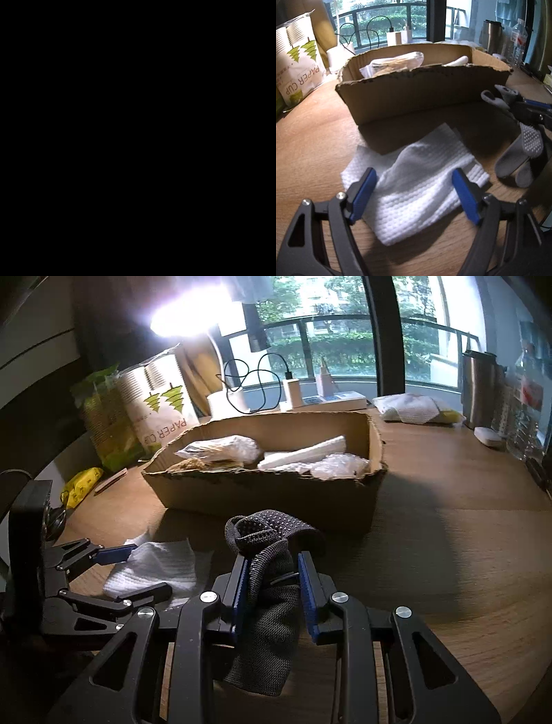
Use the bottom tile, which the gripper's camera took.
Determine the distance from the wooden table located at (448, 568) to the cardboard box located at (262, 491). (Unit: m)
about 0.174 m
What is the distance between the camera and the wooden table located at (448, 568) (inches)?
about 4.9 in
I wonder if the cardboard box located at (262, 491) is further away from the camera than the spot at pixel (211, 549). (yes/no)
no
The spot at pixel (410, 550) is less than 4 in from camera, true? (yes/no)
no
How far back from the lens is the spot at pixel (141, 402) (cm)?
about 34.3 cm
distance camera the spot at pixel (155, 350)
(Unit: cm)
about 38.7 cm
